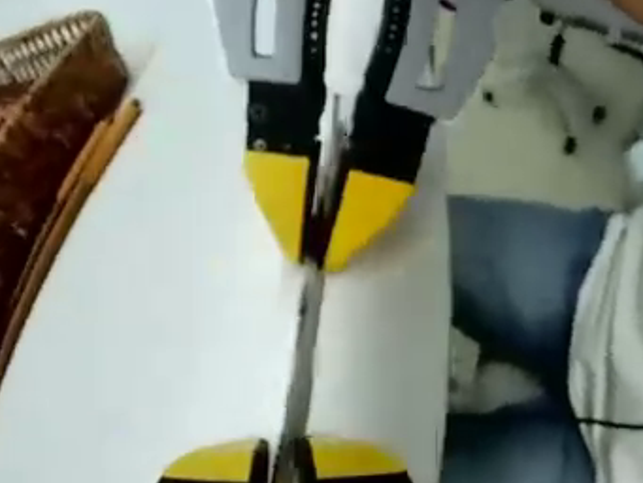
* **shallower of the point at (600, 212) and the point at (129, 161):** the point at (129, 161)
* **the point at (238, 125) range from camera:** 8 inches
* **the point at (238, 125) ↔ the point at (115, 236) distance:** 3 inches
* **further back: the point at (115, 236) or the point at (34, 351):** the point at (115, 236)
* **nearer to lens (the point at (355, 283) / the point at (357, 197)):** the point at (357, 197)
